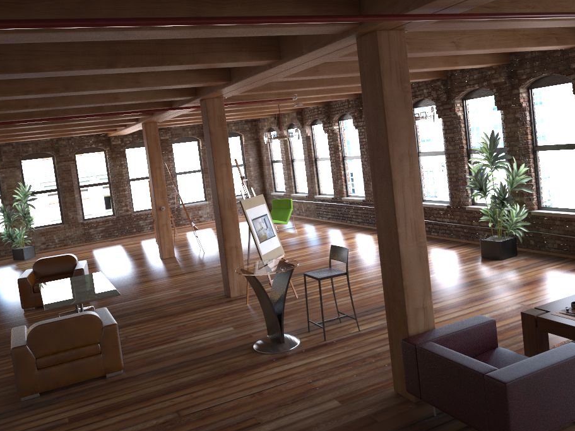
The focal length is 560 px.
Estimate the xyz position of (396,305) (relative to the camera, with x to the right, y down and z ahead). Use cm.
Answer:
(91, 75, 478)

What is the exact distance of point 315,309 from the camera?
7649mm

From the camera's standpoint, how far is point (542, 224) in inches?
359

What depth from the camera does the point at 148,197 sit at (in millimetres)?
17376

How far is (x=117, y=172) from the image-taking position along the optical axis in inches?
659

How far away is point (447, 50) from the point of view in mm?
6569

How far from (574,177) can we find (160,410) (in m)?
6.95

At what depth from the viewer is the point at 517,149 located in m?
9.27

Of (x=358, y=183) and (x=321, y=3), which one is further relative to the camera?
(x=358, y=183)

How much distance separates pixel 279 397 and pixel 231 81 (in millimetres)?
3824

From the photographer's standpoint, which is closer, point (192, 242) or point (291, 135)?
point (291, 135)

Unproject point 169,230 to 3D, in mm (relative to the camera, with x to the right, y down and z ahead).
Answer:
(-2678, 341, 12677)

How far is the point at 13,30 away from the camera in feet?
10.7

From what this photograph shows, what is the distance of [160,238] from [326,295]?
220 inches

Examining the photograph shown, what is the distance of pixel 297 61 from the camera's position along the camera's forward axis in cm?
559

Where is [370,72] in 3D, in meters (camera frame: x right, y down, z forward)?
(0.68, -1.17, 4.54)

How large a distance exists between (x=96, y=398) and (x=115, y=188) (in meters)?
11.9

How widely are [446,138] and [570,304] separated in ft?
20.0

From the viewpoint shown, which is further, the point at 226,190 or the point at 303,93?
the point at 303,93

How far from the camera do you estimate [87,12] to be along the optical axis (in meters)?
3.43

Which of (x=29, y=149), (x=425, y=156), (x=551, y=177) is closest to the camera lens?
(x=551, y=177)

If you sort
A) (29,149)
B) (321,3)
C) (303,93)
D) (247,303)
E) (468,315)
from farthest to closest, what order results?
(29,149), (303,93), (247,303), (468,315), (321,3)

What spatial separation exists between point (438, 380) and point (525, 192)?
6.00m
